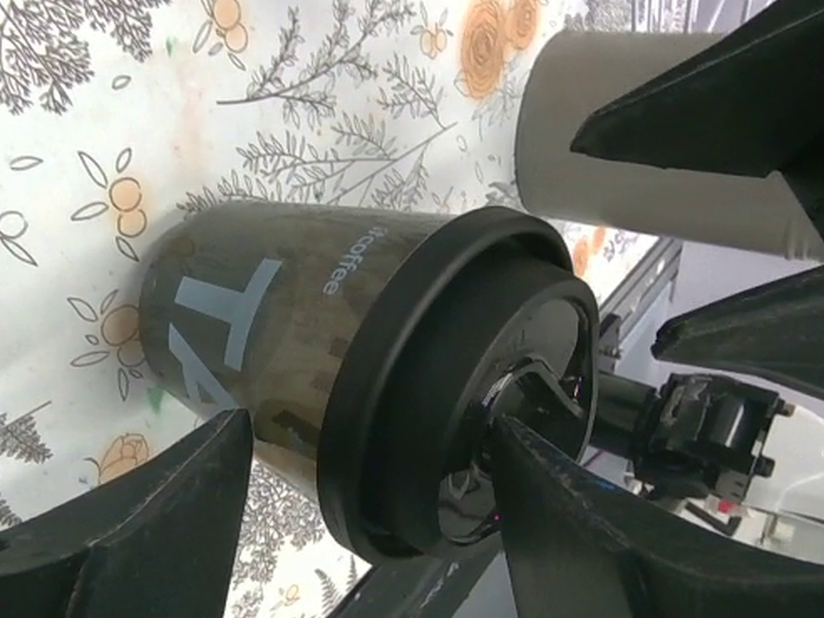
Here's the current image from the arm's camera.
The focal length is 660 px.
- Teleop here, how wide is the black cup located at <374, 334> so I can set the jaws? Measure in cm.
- About 8.1 cm
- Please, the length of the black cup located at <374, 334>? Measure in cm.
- About 12.1 cm
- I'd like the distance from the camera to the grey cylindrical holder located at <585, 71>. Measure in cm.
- About 33.1 cm
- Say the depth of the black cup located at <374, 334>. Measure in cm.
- About 13.0 cm
